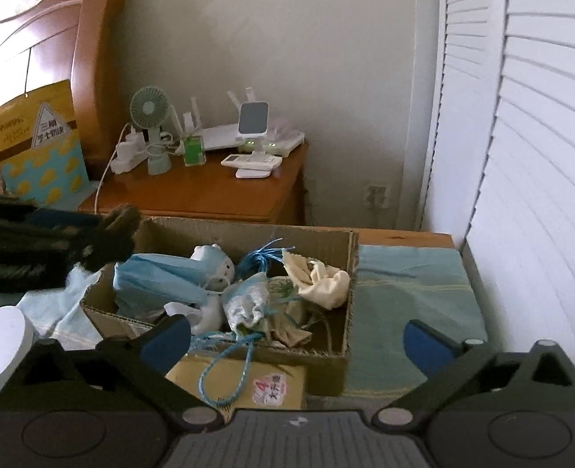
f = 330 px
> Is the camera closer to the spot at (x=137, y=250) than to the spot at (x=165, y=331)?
no
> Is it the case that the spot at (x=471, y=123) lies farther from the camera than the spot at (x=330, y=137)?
no
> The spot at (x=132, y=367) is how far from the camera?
~0.072 m
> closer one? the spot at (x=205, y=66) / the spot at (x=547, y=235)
the spot at (x=547, y=235)
